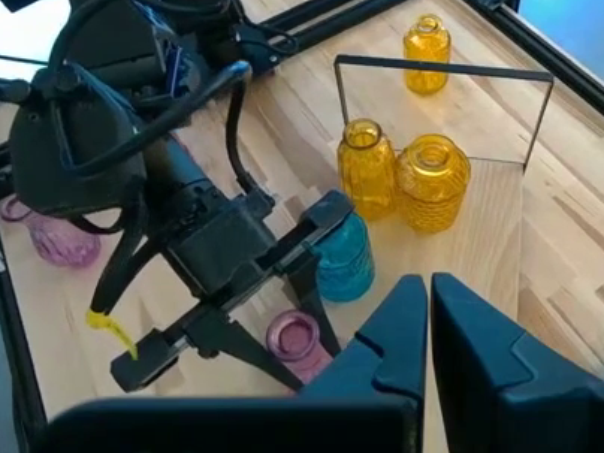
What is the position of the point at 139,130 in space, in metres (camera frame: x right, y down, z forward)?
(-0.080, -0.049, 0.258)

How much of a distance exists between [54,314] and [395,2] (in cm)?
63.4

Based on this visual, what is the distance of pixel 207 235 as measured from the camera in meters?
0.283

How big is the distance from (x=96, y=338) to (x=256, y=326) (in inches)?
7.00

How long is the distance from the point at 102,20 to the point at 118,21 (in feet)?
0.033

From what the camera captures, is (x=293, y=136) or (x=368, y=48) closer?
(x=293, y=136)

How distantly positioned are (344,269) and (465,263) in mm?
136

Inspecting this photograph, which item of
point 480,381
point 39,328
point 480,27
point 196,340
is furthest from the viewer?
point 480,27

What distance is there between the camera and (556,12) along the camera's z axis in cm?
181.6

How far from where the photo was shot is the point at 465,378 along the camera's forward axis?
0.070 m

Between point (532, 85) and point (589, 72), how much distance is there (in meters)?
0.074

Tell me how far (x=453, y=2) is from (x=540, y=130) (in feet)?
0.913

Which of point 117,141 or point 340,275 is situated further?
point 340,275

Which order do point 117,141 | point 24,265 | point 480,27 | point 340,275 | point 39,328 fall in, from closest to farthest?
point 117,141 < point 340,275 < point 39,328 < point 24,265 < point 480,27

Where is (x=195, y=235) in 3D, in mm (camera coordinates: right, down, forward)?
(-58, 5, 286)

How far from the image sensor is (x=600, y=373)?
0.436 meters

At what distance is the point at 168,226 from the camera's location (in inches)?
12.30

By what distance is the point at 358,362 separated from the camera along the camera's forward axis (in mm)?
66

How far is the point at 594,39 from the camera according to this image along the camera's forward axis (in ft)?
5.607

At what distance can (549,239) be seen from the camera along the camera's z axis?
51.0 centimetres

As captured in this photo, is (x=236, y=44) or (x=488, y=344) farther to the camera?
(x=236, y=44)

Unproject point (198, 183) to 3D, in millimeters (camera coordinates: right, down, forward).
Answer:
(-67, -29, 334)

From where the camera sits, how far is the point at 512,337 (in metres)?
0.069
